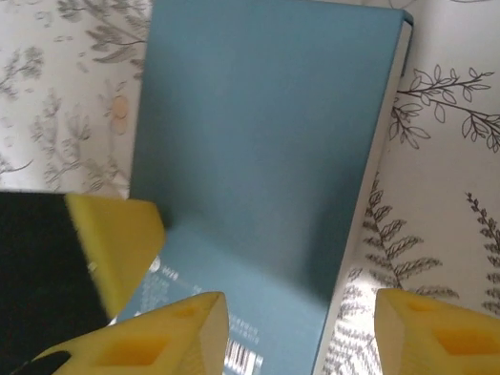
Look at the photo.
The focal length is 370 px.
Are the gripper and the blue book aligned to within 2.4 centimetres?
no

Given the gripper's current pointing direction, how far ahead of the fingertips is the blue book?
4.1 centimetres

